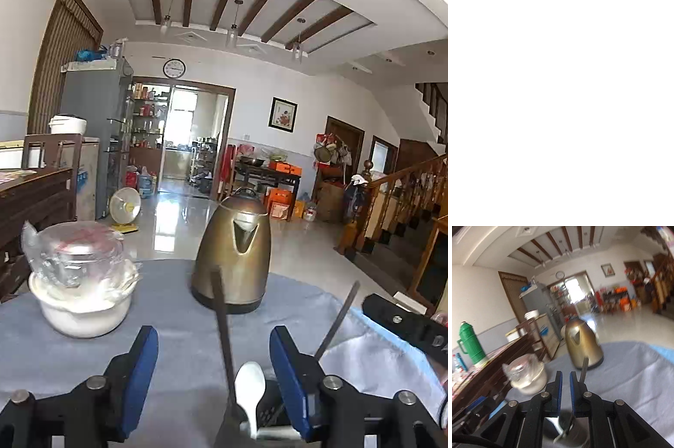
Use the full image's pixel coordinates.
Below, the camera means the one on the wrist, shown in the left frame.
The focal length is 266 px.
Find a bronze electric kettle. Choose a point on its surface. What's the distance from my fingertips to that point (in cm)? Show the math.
Where the fingertips would meet: pixel (211, 332), depth ≈ 13.1 cm
Bronze electric kettle: pixel (234, 253), depth ≈ 45.7 cm
Ahead = object depth − fingertip depth = 45.7 − 13.1 = 32.6 cm
Right of the fingertips ≈ 3.8 cm
Down from the fingertips ≈ -5.2 cm
Total distance = √(ahead² + right² + down²) = √(32.6² + 3.8² + (-5.2)²) = 33.2 cm
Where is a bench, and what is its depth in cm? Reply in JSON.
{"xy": [169, 370], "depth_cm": 34.7}
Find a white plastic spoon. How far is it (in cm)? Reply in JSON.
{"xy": [250, 389], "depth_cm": 20.2}
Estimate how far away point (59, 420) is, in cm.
6.4
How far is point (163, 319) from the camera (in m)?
0.45
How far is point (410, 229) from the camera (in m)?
2.74
